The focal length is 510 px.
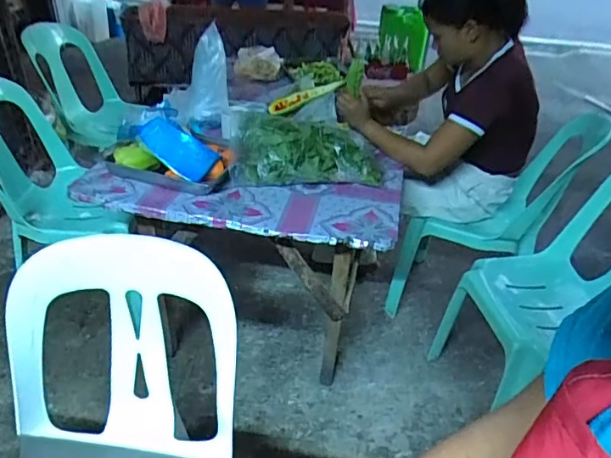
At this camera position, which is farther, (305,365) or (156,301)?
(305,365)

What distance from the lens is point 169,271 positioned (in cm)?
88.3

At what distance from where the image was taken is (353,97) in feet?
4.93

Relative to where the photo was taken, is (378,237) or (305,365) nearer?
(378,237)

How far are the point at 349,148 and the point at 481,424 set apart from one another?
999 millimetres

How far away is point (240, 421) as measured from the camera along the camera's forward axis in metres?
1.47

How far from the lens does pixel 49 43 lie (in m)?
2.15

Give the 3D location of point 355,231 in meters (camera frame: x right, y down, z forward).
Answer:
(0.112, 0.005, 1.146)

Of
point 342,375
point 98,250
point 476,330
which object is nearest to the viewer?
point 98,250

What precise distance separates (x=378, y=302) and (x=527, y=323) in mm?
749

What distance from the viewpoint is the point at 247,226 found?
1.16 meters

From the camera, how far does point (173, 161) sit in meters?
1.24

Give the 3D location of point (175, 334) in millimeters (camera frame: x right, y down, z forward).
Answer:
(-431, 350, 1683)

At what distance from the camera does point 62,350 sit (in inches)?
66.54

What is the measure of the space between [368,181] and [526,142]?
589mm

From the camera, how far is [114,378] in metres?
1.00

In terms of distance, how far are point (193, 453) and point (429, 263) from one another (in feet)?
4.76

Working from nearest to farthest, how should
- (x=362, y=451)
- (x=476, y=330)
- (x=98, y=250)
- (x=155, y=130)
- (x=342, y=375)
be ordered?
(x=98, y=250), (x=155, y=130), (x=362, y=451), (x=342, y=375), (x=476, y=330)

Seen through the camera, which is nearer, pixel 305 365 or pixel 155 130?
pixel 155 130

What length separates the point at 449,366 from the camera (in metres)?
1.69

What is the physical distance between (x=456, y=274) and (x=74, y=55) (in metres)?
1.99

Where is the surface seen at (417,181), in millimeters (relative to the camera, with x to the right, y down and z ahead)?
(342, -144, 1559)

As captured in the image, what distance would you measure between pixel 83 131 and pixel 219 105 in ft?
3.21
